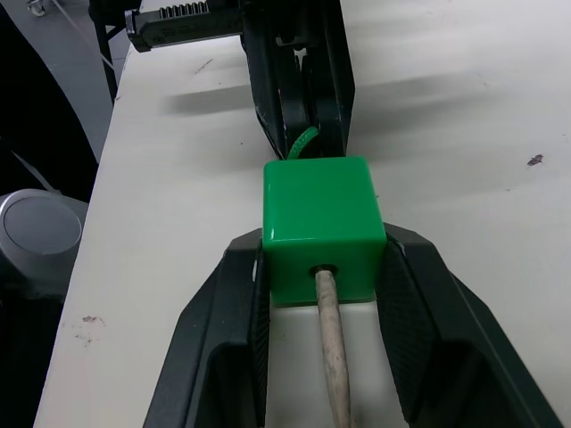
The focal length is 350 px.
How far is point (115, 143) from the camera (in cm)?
14.9
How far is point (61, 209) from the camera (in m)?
0.308
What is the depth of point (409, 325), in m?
0.067
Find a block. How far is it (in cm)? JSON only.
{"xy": [322, 214], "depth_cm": 8.3}
